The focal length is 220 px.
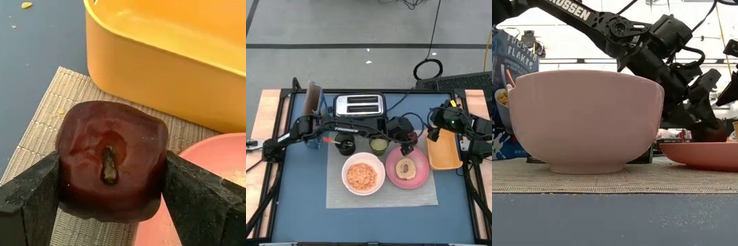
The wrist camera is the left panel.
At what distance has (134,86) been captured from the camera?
0.559 ft

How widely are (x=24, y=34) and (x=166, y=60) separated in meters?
0.151

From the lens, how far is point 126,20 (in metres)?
0.242

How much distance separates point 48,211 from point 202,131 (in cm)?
16.0

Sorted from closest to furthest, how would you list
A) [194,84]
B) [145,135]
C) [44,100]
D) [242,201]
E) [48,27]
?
[242,201] < [145,135] < [194,84] < [44,100] < [48,27]

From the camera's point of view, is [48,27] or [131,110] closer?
[131,110]

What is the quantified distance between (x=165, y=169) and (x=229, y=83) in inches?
3.07

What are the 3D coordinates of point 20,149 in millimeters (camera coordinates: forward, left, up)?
(156, 77, -20)

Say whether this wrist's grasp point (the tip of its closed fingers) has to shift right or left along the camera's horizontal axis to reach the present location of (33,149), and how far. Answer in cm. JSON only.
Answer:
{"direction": "left", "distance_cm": 6.1}

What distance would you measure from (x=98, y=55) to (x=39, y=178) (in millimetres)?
105

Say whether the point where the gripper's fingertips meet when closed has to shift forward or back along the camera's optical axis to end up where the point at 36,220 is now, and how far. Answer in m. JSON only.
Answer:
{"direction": "back", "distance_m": 0.043}

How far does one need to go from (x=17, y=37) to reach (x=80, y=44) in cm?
6.1

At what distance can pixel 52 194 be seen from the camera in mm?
84

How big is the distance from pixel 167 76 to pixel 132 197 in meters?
0.087

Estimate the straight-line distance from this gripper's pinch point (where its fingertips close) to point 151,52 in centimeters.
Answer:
6.9

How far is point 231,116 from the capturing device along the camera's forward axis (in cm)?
17.7

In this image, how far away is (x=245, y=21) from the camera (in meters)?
0.247

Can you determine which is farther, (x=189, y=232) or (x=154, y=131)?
(x=154, y=131)

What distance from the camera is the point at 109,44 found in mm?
137

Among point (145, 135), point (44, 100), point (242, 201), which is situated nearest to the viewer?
point (242, 201)

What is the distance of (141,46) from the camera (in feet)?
0.427

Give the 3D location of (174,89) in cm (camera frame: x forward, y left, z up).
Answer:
(16.2, -3.5, 2.4)

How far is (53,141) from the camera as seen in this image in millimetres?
164

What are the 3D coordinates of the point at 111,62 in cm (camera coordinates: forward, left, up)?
(15.3, 0.8, 4.2)

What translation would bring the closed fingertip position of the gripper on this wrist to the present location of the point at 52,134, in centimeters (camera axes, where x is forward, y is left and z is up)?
(5.7, 4.9, 1.1)

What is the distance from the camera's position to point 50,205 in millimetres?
82

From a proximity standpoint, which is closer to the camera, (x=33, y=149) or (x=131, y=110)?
(x=131, y=110)
